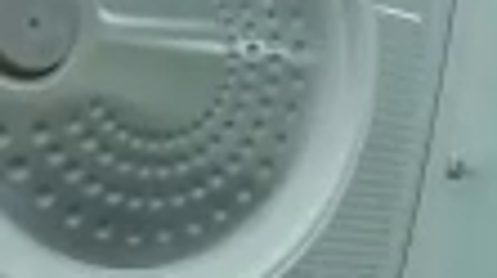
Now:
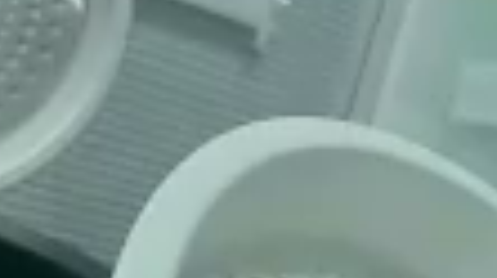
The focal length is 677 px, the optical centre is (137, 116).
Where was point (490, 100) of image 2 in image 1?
out of view
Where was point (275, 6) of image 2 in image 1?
out of view
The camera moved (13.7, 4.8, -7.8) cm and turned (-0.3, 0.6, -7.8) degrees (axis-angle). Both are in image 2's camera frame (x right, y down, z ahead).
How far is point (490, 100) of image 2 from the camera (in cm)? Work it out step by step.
In image 1: out of view, so can't triangulate
Depth by eye ≈ 155.1 cm
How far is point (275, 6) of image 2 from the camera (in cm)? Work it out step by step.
In image 1: out of view, so can't triangulate
Depth by eye ≈ 124.5 cm
